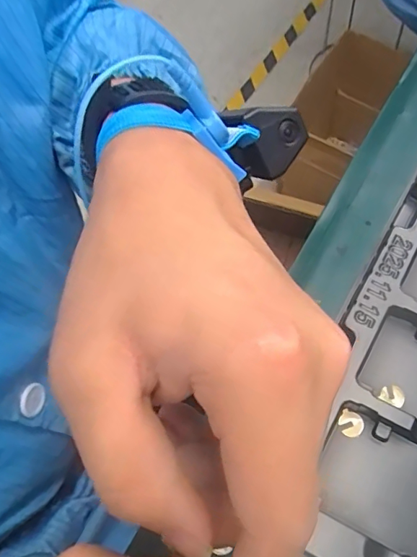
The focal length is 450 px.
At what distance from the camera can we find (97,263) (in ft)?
0.48

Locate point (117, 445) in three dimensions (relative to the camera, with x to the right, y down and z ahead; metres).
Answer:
(-0.023, 0.046, 0.129)

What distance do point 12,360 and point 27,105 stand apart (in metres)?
0.13

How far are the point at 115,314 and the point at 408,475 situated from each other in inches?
9.86

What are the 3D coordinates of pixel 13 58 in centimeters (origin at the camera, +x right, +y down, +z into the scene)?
(-8.4, -9.9, 24.8)

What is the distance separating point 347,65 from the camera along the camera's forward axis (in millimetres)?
1132

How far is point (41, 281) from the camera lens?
0.902 ft

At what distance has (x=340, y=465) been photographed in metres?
0.29

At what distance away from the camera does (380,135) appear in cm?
44.8

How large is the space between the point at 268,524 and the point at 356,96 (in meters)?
1.23

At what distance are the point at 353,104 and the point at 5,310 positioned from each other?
114.7 cm

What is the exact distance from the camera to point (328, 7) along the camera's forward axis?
1.46 metres

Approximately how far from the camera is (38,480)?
322 mm

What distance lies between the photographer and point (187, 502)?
130mm

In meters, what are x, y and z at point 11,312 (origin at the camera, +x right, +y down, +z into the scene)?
(-0.096, 0.020, 0.263)

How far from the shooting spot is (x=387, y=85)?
1064 mm
